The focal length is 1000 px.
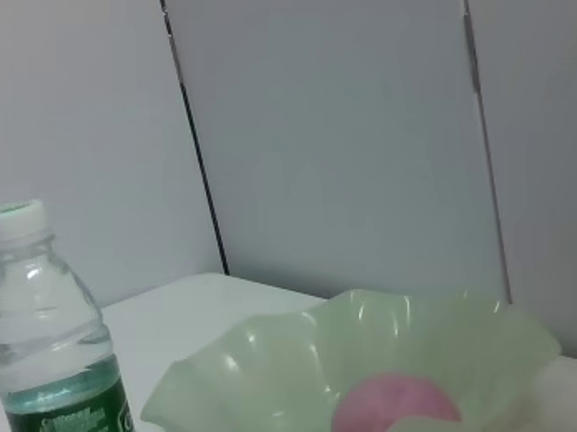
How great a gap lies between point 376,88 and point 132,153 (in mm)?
308

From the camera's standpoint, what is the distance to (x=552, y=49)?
1.866 ft

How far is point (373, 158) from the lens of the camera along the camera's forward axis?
2.421 feet

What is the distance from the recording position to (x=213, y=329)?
810mm

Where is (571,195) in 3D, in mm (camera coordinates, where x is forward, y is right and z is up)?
(586, 163, 12)

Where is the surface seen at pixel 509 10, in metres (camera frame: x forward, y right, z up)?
(0.588, 0.126, 0.116)

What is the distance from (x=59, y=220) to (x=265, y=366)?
376mm

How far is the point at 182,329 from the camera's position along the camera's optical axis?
0.827 metres

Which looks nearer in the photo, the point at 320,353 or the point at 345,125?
the point at 320,353

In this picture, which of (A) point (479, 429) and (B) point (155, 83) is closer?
(A) point (479, 429)

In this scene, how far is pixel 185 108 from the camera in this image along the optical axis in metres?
0.960

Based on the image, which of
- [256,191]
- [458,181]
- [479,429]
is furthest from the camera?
[256,191]

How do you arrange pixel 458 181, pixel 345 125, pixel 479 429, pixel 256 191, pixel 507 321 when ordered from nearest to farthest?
pixel 479 429
pixel 507 321
pixel 458 181
pixel 345 125
pixel 256 191

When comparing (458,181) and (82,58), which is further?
(82,58)

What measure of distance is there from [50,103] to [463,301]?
0.461 m

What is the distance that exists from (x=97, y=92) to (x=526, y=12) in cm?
45.6

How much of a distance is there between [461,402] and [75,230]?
470mm

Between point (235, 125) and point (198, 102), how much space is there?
6.3 centimetres

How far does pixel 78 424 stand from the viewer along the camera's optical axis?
0.482 metres

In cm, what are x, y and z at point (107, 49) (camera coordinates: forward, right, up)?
(91.7, -16.2, 14.9)

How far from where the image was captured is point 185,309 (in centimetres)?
87.7

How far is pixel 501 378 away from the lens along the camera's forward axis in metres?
0.535

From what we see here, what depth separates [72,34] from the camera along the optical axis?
90.0cm
